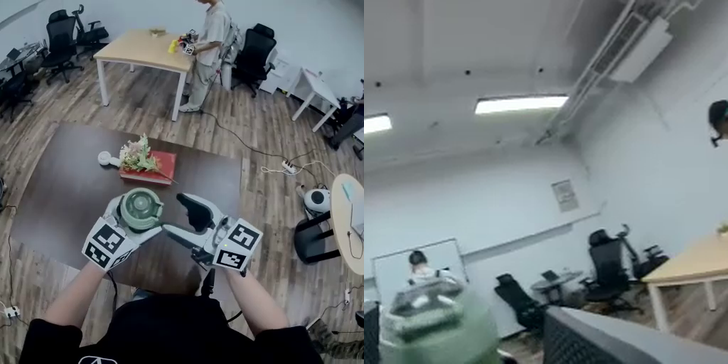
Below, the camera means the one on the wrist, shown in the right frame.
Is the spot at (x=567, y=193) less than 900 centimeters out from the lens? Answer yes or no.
yes
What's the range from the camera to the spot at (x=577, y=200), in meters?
4.45 meters
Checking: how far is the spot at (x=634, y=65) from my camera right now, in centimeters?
298 centimeters
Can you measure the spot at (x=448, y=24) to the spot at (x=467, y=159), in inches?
88 inches
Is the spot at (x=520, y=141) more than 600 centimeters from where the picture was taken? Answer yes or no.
no
